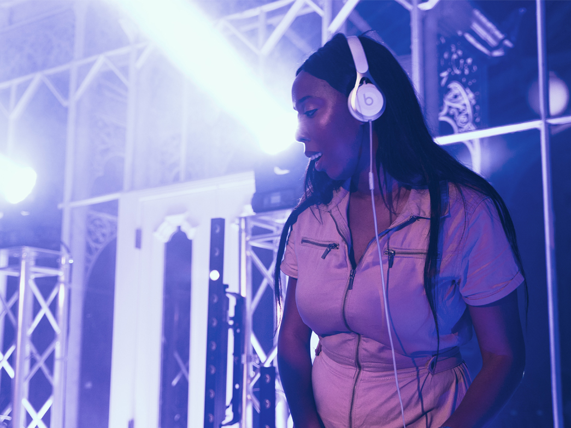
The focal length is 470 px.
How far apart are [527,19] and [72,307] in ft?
16.8

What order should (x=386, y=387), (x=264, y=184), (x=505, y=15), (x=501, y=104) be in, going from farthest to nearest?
(x=501, y=104)
(x=505, y=15)
(x=264, y=184)
(x=386, y=387)

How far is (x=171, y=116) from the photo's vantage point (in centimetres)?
479

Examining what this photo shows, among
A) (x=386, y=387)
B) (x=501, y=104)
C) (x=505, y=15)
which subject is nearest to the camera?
(x=386, y=387)

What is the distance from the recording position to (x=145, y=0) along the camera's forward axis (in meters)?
4.56

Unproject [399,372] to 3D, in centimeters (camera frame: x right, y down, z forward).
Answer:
(22, 31, 92)

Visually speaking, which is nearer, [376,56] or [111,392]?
[376,56]

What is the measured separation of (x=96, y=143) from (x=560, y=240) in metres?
5.16

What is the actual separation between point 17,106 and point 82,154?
1.23m

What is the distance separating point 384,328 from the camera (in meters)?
0.90

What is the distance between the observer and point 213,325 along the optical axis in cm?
301

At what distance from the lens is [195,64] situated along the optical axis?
4.54 m

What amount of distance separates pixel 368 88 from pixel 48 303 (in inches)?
194

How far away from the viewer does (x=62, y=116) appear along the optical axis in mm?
5546

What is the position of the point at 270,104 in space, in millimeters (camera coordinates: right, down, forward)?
(-130, -965, 4176)

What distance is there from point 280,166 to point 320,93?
201 cm

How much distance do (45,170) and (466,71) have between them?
4.60 metres

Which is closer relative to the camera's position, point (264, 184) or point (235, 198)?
point (264, 184)

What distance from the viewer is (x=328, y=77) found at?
3.50 feet

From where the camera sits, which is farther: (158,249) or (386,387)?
(158,249)

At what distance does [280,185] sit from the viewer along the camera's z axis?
305cm

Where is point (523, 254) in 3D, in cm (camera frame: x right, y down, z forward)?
(201, 34, 399)

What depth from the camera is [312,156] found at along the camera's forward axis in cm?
106
